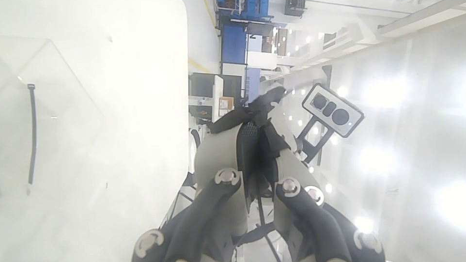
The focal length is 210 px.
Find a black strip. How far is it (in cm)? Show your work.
Position in the image: (31, 85)
Edge pixels: (31, 83), (32, 182)
Span in pixels = √((32 − 31)² + (182 − 83)²) = 99 px
Physical span ≈ 9.0 cm
Distance = focal length × physical span / span in pixels = 210 × 9.0 / 99 = 19.1 cm
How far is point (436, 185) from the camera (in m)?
3.782
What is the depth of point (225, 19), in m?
5.342
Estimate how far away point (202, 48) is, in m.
3.950
